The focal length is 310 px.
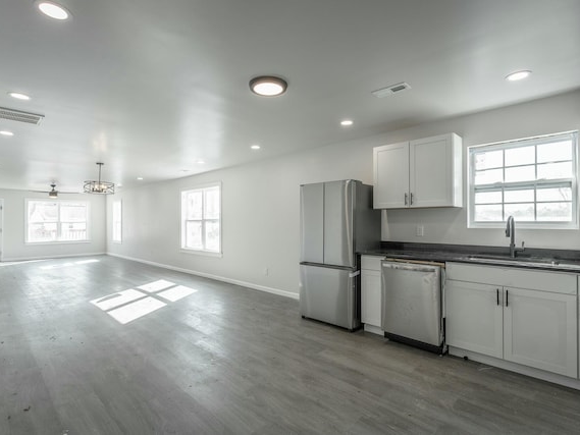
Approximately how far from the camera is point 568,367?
8.03 feet

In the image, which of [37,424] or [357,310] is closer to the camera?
[37,424]

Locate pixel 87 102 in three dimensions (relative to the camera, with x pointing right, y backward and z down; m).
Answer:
(-2.02, -3.04, -1.14)

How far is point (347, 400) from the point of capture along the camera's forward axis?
2313mm

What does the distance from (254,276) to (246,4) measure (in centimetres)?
492

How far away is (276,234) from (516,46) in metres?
4.16

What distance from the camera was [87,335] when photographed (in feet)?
11.9

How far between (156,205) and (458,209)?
8133 millimetres

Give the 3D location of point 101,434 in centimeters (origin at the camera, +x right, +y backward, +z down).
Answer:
(-120, -194, 138)

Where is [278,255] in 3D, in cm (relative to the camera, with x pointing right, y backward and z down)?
(-20, -553, 68)

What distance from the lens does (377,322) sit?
144 inches

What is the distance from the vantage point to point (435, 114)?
3.46 meters

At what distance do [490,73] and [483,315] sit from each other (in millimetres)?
2142

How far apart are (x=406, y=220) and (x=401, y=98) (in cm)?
160

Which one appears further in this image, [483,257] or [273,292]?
[273,292]

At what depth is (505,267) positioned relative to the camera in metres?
2.76

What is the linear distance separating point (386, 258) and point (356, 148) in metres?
1.76

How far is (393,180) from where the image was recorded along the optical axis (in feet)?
12.3

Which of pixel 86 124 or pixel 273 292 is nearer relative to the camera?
pixel 86 124

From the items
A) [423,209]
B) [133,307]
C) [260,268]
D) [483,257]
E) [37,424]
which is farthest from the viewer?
[260,268]

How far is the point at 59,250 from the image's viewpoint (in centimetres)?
1126

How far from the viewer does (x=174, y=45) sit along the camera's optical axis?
211 centimetres

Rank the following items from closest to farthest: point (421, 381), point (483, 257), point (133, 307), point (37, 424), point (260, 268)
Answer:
point (37, 424) < point (421, 381) < point (483, 257) < point (133, 307) < point (260, 268)
